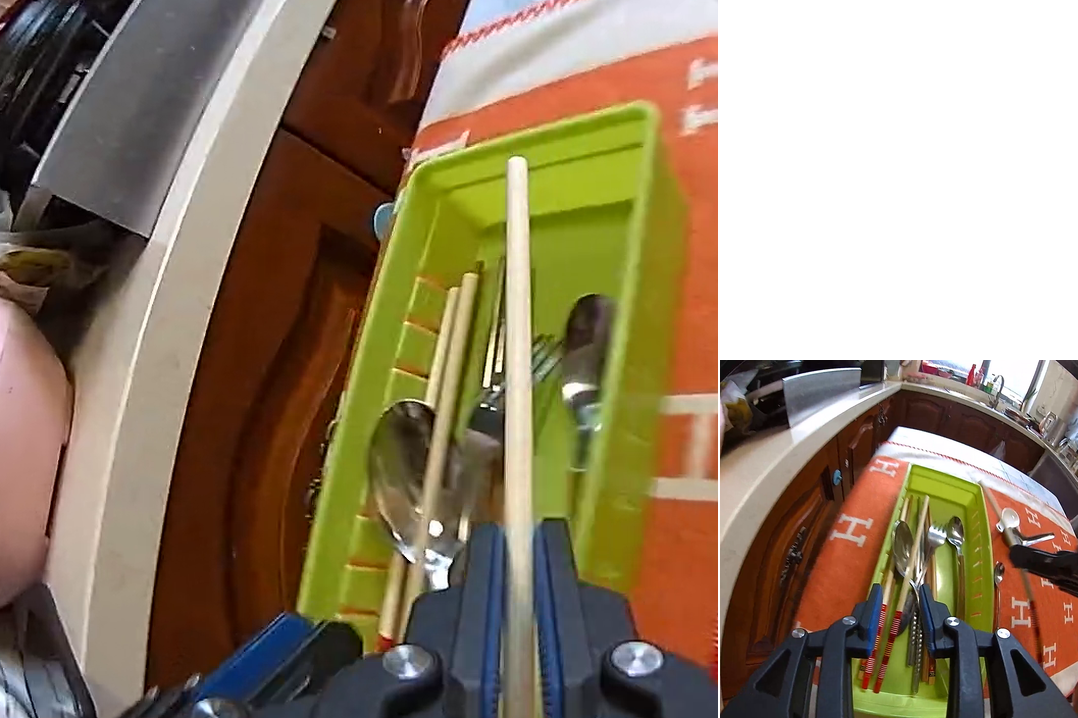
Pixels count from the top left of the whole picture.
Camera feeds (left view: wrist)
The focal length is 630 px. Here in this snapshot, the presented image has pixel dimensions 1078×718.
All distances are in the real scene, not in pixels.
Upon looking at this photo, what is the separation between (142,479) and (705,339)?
278 millimetres

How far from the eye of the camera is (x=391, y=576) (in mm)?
239

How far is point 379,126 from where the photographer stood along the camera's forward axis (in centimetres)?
47.3

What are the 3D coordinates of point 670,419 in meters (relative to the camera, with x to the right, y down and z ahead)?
(0.100, 0.019, 0.183)

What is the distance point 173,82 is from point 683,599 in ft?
1.401

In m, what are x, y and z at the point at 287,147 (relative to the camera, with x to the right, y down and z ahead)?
(-0.054, -0.144, 0.413)

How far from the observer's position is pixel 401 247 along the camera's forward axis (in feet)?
0.850

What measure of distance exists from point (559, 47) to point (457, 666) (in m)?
0.313

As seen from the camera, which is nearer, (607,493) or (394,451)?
(607,493)

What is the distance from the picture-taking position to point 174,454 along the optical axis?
331mm

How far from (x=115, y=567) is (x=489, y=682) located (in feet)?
0.921

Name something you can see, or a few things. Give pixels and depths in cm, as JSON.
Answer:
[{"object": "pale worktop", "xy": [188, 245], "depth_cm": 34.6}, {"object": "lime-green utensil tray", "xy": [657, 204], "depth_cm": 17.3}, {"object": "black kettle", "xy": [35, 51], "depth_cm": 44.5}]

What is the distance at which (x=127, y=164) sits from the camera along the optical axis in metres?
0.376

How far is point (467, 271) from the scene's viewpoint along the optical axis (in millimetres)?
276

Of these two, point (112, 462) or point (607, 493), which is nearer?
point (607, 493)

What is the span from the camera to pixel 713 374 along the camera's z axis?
0.575 ft

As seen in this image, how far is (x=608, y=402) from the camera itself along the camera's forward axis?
0.502 feet

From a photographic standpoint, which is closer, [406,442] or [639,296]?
[639,296]
